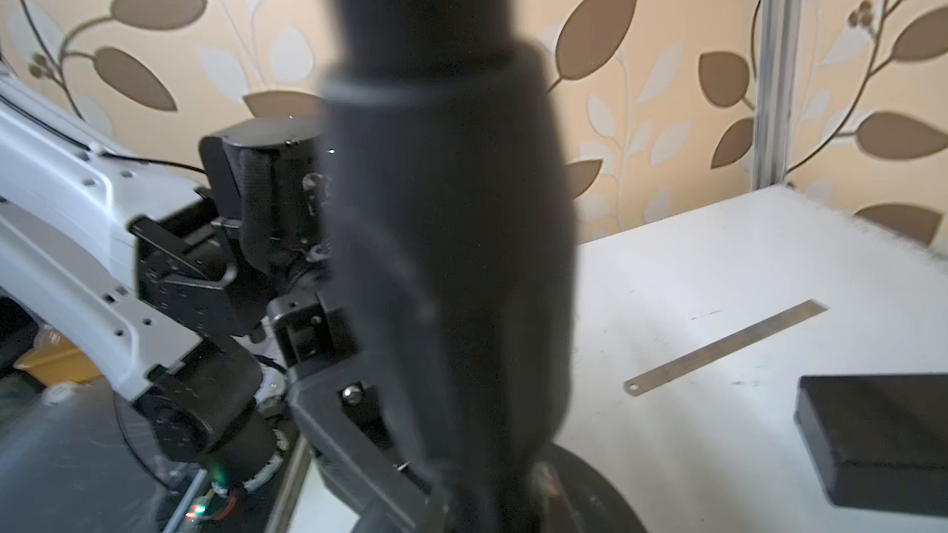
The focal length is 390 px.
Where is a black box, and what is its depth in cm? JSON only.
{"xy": [919, 439], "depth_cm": 23.7}
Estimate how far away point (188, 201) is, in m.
0.261
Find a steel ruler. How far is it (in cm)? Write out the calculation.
Position in the image: (726, 343)
Edges: (626, 391), (821, 304)
Span in pixels = √((821 − 626)² + (391 − 304)²) = 214 px
True span ≈ 22.1 cm
Depth = focal length × true span ÷ span in pixels = 390 × 22.1 ÷ 214 = 40.3 cm
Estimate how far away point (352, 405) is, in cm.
15.5
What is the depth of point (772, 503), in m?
0.271
